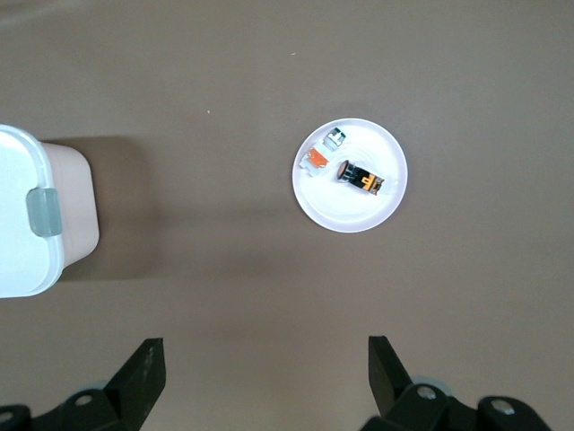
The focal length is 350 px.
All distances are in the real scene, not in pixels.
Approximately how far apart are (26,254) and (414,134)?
0.602 metres

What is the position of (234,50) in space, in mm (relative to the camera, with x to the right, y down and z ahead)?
(-89, -270, 562)

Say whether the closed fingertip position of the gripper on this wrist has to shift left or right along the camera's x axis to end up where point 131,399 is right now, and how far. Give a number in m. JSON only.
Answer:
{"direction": "left", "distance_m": 0.043}

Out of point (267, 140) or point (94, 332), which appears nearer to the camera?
point (267, 140)

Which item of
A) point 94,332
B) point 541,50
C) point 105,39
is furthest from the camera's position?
point 94,332

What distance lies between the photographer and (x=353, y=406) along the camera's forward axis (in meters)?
0.639

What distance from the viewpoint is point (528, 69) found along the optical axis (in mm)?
534

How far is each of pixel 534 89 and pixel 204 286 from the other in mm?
635

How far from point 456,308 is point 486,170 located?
0.239 meters

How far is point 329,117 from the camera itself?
567mm

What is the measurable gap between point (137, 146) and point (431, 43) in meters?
0.511

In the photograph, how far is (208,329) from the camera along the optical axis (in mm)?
637

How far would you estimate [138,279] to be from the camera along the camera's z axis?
63.3 cm

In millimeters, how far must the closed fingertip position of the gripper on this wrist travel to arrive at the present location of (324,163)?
417

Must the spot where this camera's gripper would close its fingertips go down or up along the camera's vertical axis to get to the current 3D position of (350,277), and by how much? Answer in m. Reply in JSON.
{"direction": "down", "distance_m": 0.044}

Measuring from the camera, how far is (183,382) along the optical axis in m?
0.658

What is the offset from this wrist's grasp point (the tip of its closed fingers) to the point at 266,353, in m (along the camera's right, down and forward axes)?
(-0.030, 0.191, 0.472)

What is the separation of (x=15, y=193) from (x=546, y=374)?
34.87 inches

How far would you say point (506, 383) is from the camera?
61.1 cm

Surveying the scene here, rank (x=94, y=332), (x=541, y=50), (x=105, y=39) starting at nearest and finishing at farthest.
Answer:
(x=541, y=50)
(x=105, y=39)
(x=94, y=332)

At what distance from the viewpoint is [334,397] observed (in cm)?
64.0

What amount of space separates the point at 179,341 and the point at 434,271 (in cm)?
47.7

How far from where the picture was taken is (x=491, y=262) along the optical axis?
1.908ft

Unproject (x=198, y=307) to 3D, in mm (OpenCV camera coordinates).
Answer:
(-165, 165, 633)

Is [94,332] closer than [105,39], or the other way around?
[105,39]

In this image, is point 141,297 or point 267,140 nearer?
point 267,140

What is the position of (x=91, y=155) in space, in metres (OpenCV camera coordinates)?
(-0.348, -0.107, 0.604)
